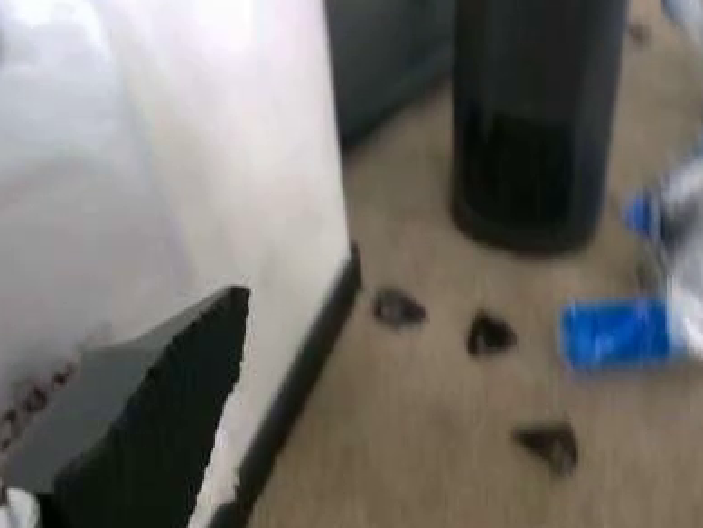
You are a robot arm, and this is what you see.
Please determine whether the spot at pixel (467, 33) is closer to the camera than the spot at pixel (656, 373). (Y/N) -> N
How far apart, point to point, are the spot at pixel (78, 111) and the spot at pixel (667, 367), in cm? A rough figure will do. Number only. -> 68
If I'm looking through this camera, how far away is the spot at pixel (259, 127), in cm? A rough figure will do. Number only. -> 55
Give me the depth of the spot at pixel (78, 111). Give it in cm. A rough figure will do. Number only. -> 29
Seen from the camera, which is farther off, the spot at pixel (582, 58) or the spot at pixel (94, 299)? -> spot at pixel (582, 58)
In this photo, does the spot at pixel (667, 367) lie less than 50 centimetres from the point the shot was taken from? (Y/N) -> N
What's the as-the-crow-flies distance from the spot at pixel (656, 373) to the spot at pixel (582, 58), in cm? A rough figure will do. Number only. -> 32
